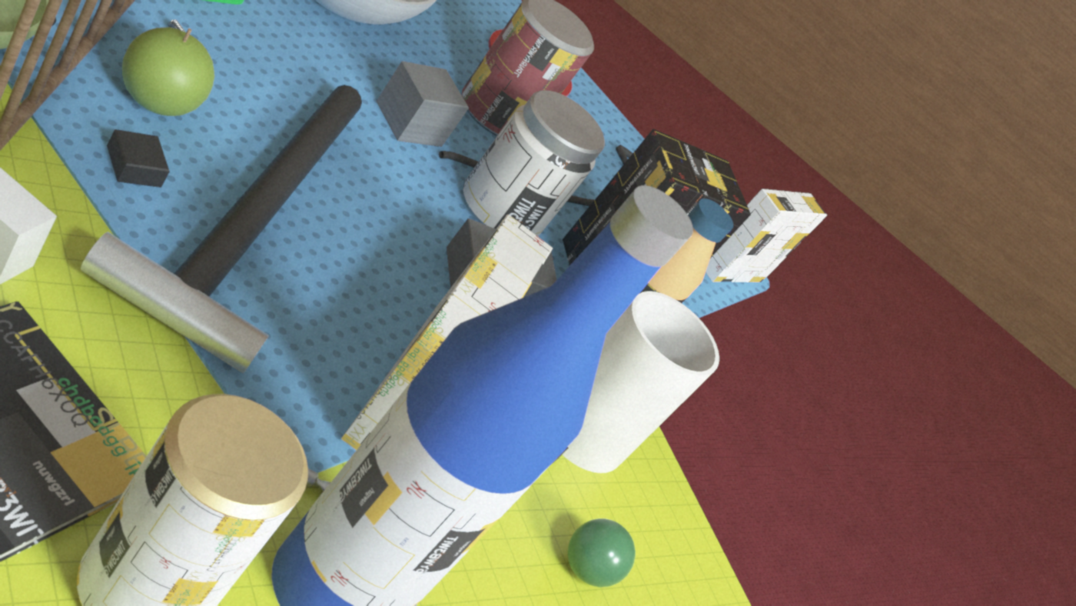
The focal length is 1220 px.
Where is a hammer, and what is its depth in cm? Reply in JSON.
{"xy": [221, 246], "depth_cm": 75.6}
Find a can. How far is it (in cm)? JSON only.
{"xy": [196, 507], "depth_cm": 51.2}
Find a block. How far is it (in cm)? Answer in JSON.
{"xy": [421, 104], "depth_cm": 96.9}
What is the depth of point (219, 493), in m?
0.512
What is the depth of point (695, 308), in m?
1.082
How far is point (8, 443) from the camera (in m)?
0.604
